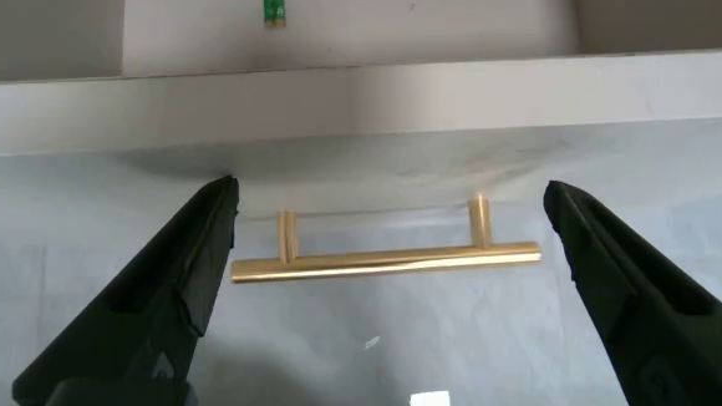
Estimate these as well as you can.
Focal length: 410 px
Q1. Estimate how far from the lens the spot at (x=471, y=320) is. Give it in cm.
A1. 67 centimetres

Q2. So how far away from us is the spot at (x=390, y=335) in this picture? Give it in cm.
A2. 66 centimetres

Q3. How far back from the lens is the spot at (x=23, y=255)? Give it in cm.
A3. 69 centimetres

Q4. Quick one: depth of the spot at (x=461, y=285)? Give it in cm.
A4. 68 centimetres

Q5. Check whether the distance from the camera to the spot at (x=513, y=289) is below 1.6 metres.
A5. yes

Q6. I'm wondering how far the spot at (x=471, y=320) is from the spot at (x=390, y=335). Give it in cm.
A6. 14 centimetres

